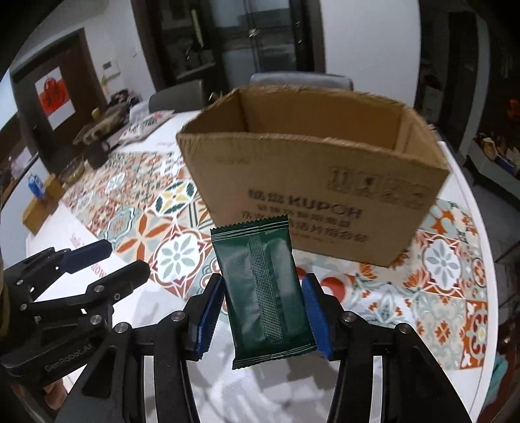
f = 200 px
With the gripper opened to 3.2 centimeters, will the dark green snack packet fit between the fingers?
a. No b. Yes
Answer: a.
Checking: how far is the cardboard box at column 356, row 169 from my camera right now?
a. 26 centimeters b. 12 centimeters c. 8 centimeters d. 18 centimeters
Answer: b.
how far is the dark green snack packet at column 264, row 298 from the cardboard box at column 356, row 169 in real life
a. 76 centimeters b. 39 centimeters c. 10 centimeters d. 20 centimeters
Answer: c.
